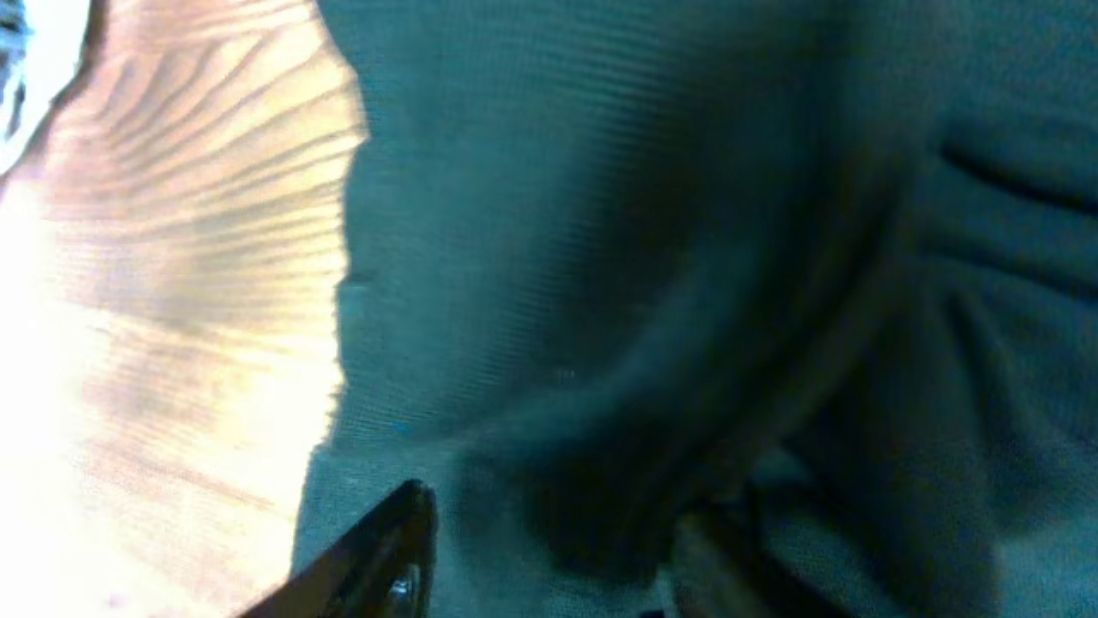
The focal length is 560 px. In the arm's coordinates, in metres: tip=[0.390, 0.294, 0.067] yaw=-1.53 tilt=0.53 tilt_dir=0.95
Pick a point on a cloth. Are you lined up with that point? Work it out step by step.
Cloth: at (723, 277)
Spot straight below the gripper: (622, 431)
Error right in the picture ≈ 0.022 m
Error up in the picture ≈ 0.038 m
Picture right, in the arm's axes = (cos(yaw), sin(yaw)) = (cos(-1.53), sin(-1.53)) = (0.041, -0.999)
Picture up, in the arm's axes = (-sin(yaw), cos(yaw)) = (0.999, 0.041)
Move = error right · picture right + error up · picture up = 0.022 · (0.041, -0.999) + 0.038 · (0.999, 0.041) = (0.039, -0.020) m
Goal = tip + move = (0.390, 0.294) + (0.039, -0.020) = (0.429, 0.274) m
Length of the move = √(0.039² + (-0.020)²) = 0.044 m
Lined up (within 0.02 m)? 0.044 ≥ 0.02, so no
